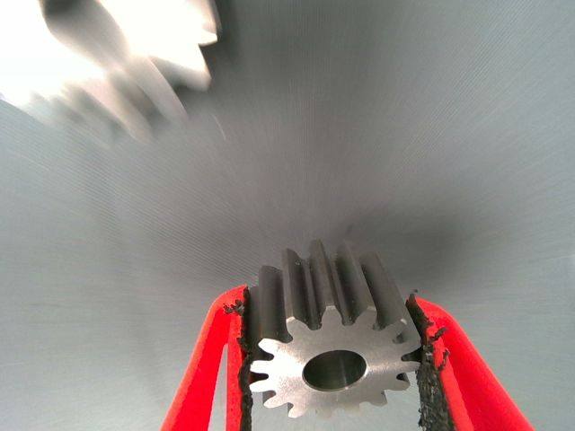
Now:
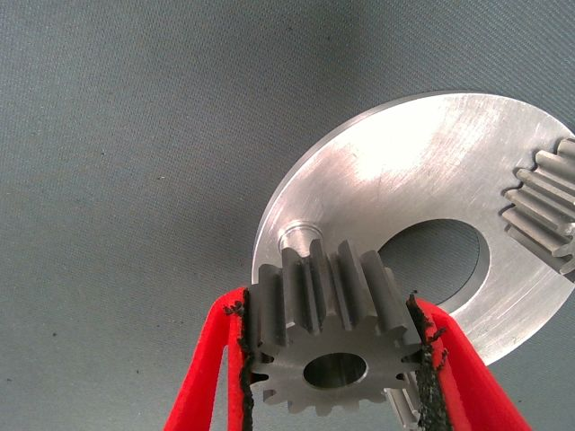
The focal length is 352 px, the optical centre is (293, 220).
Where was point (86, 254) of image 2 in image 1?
[421, 127]
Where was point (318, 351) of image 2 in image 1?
on the gripper
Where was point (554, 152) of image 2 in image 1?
out of view
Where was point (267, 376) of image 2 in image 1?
on the gripper
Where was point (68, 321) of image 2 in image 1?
[351, 214]
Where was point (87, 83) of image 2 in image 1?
out of view
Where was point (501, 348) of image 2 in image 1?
out of view
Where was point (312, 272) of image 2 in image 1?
on the gripper
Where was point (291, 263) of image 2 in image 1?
on the gripper
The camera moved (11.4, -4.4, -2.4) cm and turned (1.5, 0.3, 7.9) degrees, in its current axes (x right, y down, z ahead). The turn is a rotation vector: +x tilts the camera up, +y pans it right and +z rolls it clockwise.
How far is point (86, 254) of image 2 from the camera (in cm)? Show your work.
Match in image 1: (421, 127)
Lens distortion: small
Corrected for the turn = (421, 127) rotated by (-1.5, -0.3, -7.9) degrees = (405, 121)
Parallax in x = 405 - 86 = 319 px
Pixels from centre = 405 - 293 = 112 px
Depth = (focal length * move right - pixels from centre * move ahead) / parallax = (352 * 11.4 - 112 * (-2.4)) / 319 = (4012.8 - (-268.8)) / 319 = 4281.6 / 319 = 13.4 cm
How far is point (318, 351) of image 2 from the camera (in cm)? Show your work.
Match in image 1: it moves with the camera, so can't triangulate
Depth ≈ 7.7 cm
